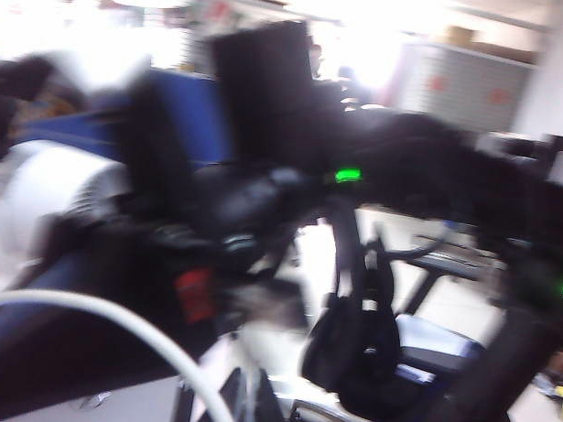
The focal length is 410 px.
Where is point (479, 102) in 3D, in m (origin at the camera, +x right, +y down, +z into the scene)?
(2.302, -1.269, 4.826)

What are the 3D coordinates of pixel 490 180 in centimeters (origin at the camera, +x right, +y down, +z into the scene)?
(13.0, -1.9, 25.7)

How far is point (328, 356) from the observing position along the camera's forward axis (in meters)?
1.206

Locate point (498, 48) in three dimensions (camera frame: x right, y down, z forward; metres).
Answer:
(2.429, -1.825, 4.641)

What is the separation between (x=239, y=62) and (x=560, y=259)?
277 mm

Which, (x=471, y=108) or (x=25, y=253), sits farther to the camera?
(x=471, y=108)

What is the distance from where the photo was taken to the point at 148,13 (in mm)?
4420

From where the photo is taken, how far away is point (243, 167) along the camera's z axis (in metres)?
0.210

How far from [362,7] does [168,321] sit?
5.081 meters

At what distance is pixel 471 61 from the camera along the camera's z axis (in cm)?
470.4

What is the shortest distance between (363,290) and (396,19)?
4330 millimetres

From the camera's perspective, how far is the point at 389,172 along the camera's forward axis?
0.761 feet

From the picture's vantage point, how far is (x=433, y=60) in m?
4.714

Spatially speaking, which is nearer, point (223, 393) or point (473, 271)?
point (223, 393)

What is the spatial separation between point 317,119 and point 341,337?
1054 millimetres

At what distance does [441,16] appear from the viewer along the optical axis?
4.617 meters

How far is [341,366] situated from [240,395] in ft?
3.751

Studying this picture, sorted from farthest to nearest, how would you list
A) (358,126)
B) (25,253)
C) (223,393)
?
(25,253) → (358,126) → (223,393)

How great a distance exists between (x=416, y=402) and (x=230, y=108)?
3.561 ft

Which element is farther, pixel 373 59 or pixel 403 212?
pixel 373 59

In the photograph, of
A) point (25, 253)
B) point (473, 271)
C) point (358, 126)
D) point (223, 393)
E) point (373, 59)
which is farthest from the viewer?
point (373, 59)

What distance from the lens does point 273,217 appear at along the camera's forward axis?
198 millimetres

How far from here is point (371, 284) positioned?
1157 millimetres
